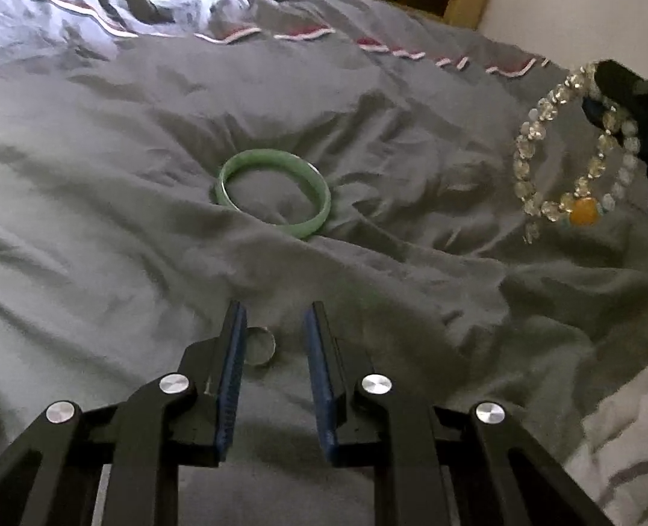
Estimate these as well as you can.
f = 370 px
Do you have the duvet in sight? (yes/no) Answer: Yes
